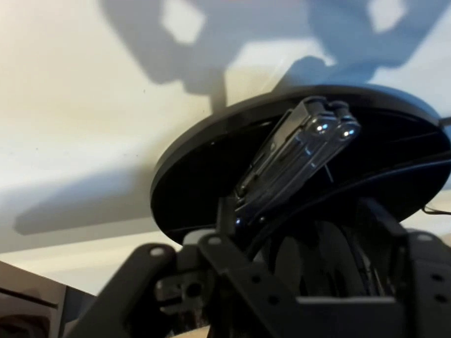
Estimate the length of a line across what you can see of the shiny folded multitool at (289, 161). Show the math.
Real size ≈ 3.0 cm
Opposite edges: (269, 138), (307, 180)
Apparent size = sqrt((307 - 269)^2 + (180 - 138)^2) = 57 px
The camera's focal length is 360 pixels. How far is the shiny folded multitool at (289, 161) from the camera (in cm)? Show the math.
Depth = focal length * real size / apparent size = 360 * 3.0 / 57 = 18.9 cm
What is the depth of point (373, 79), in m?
0.188
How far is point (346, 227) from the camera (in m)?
0.239
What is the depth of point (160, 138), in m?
0.209
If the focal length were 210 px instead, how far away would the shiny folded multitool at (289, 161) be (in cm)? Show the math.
Depth = focal length * real size / apparent size = 210 * 3.0 / 57 = 11.1 cm
